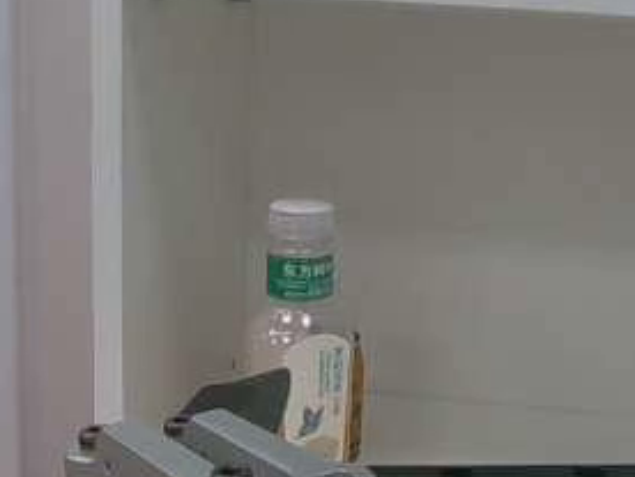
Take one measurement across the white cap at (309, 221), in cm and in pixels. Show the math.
Physical size: about 3.9 cm
Edges: (268, 221), (334, 221)
Apparent size = 334 - 268 = 66 px
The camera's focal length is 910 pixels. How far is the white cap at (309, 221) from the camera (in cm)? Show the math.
Depth = focal length * physical size / apparent size = 910 * 3.9 / 66 = 53.8 cm
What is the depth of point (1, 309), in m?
0.776
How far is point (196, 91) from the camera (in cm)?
60.5
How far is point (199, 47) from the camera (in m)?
0.604
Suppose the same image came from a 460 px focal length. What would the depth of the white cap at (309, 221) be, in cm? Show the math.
Depth = focal length * physical size / apparent size = 460 * 3.9 / 66 = 27.2 cm
